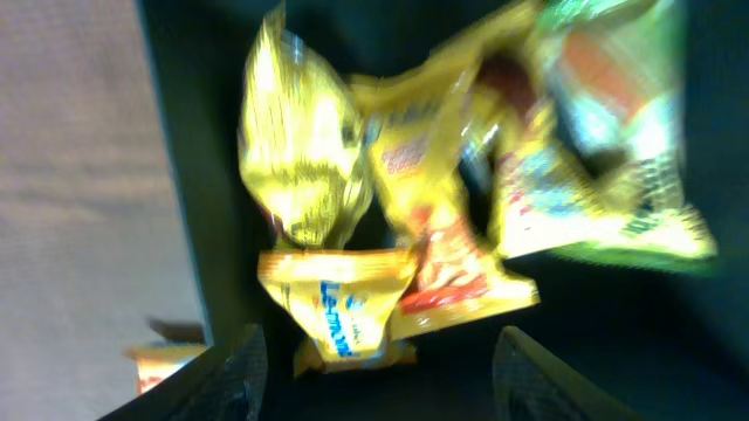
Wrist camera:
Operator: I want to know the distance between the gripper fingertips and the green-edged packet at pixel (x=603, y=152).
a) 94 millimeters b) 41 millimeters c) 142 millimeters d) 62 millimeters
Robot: c
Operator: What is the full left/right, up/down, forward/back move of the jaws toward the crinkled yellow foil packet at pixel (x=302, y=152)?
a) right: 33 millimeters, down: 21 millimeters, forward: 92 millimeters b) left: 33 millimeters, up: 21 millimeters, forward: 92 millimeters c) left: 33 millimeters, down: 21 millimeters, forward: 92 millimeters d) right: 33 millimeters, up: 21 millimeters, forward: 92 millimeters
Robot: b
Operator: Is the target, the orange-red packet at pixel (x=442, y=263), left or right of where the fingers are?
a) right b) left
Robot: a
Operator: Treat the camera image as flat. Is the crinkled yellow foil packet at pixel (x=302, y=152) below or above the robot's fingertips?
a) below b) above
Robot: b
